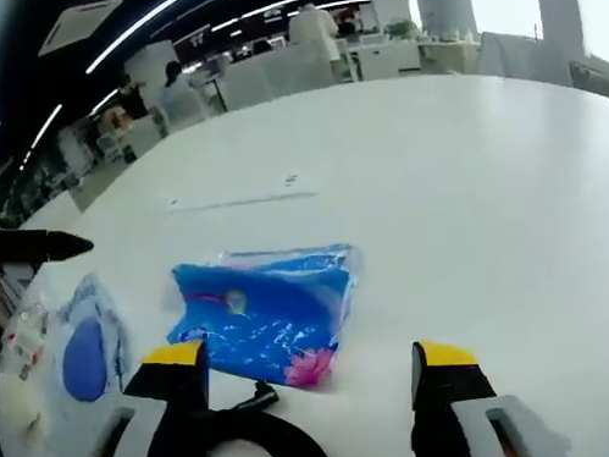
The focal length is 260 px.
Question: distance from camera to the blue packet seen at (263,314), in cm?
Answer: Approximately 16.3 centimeters.

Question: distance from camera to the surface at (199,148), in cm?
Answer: Approximately 57.2 centimeters.

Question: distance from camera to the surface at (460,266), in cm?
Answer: Approximately 15.9 centimeters.

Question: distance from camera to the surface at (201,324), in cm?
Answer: Approximately 16.7 centimeters.

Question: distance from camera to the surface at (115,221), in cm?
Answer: Approximately 40.6 centimeters.

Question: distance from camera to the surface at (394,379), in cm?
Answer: Approximately 11.9 centimeters.

